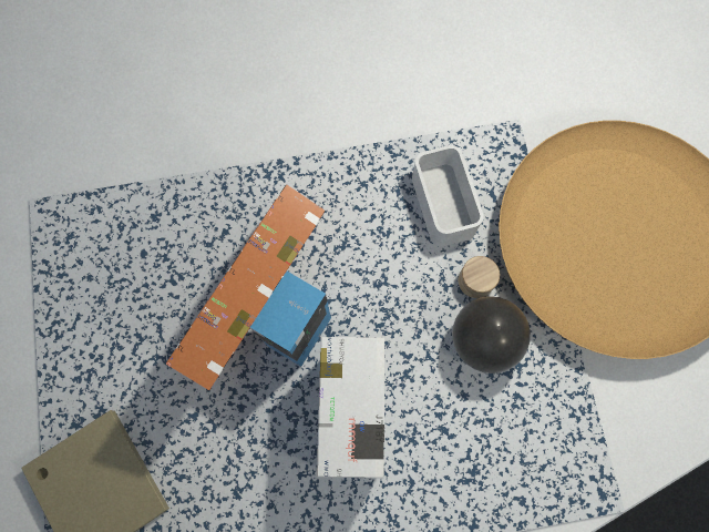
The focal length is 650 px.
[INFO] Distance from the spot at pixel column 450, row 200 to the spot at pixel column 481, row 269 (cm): 8cm
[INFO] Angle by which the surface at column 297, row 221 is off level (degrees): 17 deg
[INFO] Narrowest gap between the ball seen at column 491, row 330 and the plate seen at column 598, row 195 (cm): 1cm
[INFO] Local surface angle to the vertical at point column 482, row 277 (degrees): 90 deg
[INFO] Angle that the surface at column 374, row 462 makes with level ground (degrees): 0 deg
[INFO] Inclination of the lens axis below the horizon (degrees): 75 deg
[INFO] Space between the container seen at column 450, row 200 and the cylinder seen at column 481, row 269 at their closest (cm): 2cm
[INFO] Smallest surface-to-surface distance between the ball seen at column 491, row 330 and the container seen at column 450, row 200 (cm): 6cm
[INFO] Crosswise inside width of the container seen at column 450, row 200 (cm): 4cm
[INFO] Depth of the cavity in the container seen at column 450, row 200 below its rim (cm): 4cm
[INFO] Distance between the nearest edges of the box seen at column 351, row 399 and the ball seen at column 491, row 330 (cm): 6cm
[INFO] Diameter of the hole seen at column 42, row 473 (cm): 1cm
